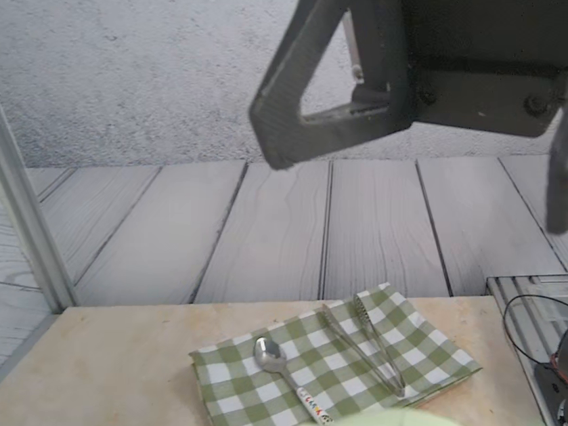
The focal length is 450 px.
Question: Which sits closer to the camera, pixel (473, 28) or pixel (445, 353), in this frame? Reply in plain English.
Answer: Between pixel (445, 353) and pixel (473, 28), the nearer to the camera turns out to be pixel (473, 28).

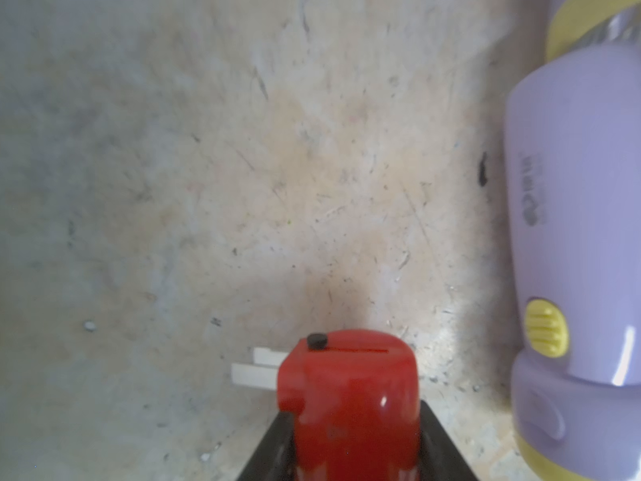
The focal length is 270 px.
Question: Which sits closer to the camera, pixel (79, 338) or pixel (415, 429), in this frame? Reply in plain English.
Answer: Between pixel (415, 429) and pixel (79, 338), the nearer to the camera turns out to be pixel (415, 429).

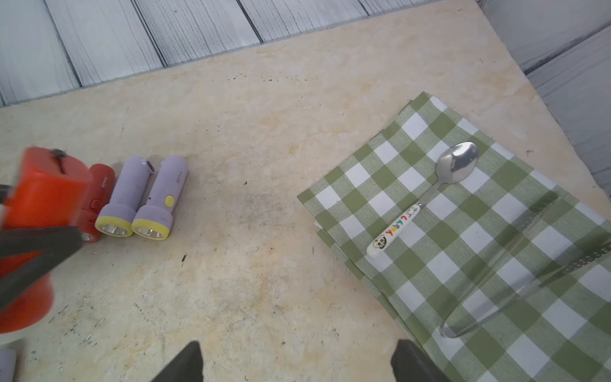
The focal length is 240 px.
Question: Which sits closer to the camera, pixel (426, 43) or pixel (418, 234), in this frame? Reply in plain English.
Answer: Between pixel (418, 234) and pixel (426, 43), the nearer to the camera turns out to be pixel (418, 234).

